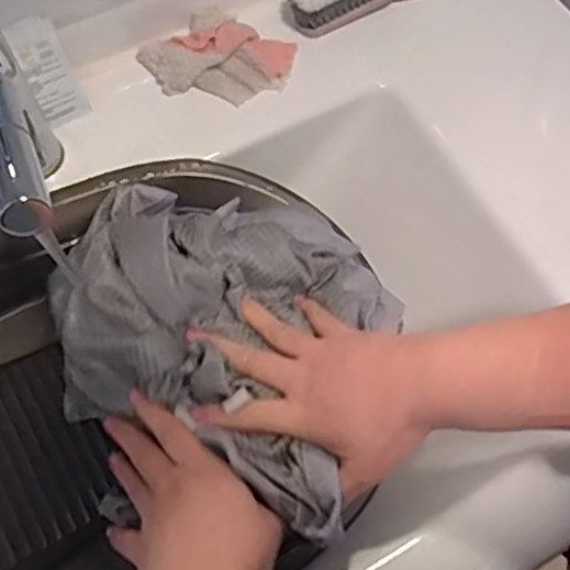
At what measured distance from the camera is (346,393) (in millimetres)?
429

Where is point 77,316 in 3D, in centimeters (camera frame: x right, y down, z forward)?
(-14.2, 2.1, 47.6)

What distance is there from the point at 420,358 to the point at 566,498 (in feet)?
0.470

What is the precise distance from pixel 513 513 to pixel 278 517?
0.506ft

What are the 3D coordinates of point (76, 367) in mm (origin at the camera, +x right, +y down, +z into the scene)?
(-144, 56, 483)

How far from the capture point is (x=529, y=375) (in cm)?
38.0

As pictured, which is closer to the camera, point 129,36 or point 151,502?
point 151,502

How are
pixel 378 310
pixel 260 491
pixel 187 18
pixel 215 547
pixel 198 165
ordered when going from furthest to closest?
pixel 187 18 > pixel 198 165 > pixel 378 310 > pixel 260 491 > pixel 215 547

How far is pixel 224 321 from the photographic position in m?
0.500

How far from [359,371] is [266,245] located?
0.134m

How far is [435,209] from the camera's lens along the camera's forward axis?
57.6 centimetres

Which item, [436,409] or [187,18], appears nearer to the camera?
[436,409]

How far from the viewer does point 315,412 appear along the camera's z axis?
1.463 feet

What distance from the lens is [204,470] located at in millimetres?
437

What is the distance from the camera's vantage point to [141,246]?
48.9 cm

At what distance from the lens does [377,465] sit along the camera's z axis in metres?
0.428

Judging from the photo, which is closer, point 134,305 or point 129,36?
point 134,305

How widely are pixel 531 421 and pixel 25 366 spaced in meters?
0.380

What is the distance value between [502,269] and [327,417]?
20.9 cm

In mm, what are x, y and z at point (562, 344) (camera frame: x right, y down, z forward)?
(149, 31, 371)

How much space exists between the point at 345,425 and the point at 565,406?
0.129 m

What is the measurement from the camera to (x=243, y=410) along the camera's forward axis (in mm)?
461

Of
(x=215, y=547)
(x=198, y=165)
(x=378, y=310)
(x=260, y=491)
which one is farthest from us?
(x=198, y=165)
